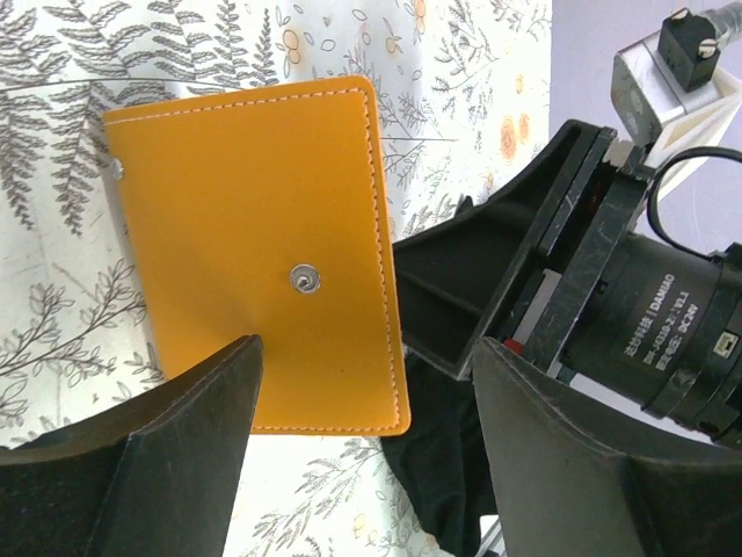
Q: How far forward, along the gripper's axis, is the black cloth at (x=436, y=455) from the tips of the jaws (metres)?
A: 0.028 metres
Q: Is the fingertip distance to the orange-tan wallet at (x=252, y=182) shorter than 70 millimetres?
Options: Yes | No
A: Yes
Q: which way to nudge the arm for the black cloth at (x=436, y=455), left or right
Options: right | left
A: right
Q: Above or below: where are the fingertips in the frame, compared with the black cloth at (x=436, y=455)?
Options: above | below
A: above
